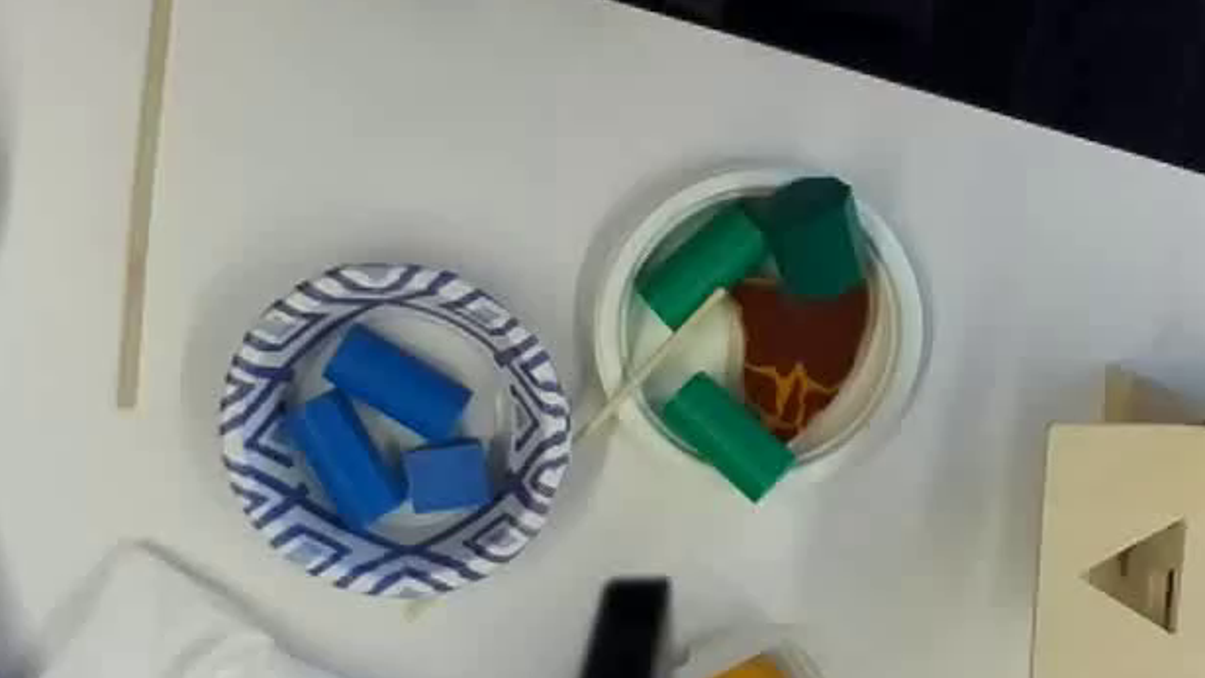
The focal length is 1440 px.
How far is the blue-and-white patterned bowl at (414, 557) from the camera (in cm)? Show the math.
True span ≈ 15.0 cm
Edges: (220, 430), (569, 430)
Span in pixels = 569 − 220 = 349 px
Depth = focal length × true span ÷ span in pixels = 1440 × 15.0 ÷ 349 = 61.9 cm
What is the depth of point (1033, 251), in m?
0.698
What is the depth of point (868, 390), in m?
0.700
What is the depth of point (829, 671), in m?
0.733
